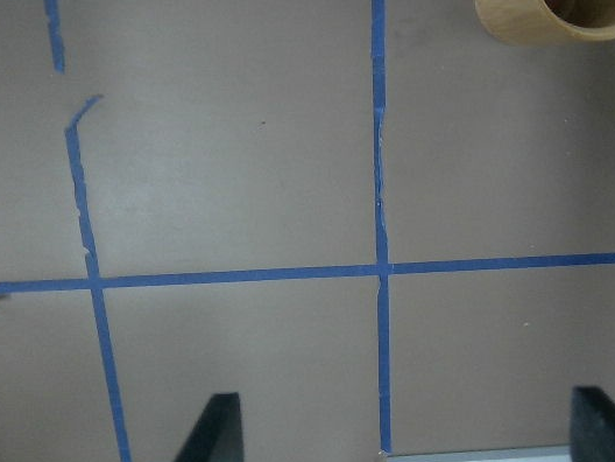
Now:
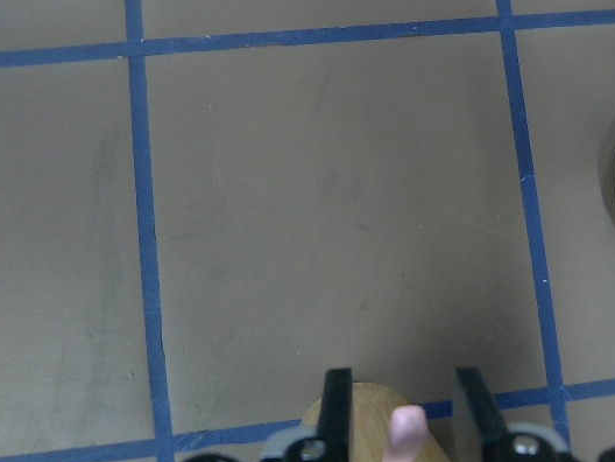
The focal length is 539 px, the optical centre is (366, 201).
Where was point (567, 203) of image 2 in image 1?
out of view
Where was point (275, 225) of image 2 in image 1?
out of view
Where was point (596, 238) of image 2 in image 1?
out of view
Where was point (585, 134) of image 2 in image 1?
out of view
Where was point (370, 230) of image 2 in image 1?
out of view
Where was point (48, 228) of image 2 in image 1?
out of view
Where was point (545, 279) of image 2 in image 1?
out of view
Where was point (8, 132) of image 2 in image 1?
out of view
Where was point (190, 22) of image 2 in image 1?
out of view
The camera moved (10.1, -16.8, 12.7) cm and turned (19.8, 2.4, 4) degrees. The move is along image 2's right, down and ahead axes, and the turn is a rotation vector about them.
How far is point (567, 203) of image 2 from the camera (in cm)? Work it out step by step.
Same point in image 1: out of view, so can't triangulate
Depth by eye ≈ 34.6 cm
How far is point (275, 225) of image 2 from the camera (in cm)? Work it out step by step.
Same point in image 1: out of view, so can't triangulate
Depth by eye ≈ 33.0 cm
